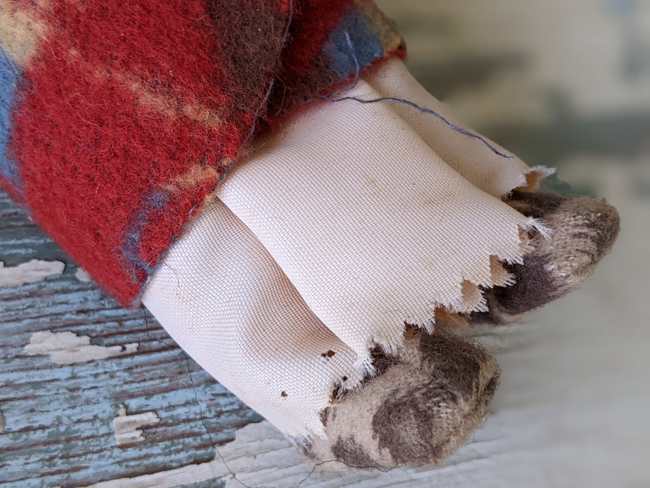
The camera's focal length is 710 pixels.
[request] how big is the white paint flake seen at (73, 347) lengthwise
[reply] 0.7 inches
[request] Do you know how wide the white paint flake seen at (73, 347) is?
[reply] 0.2 inches
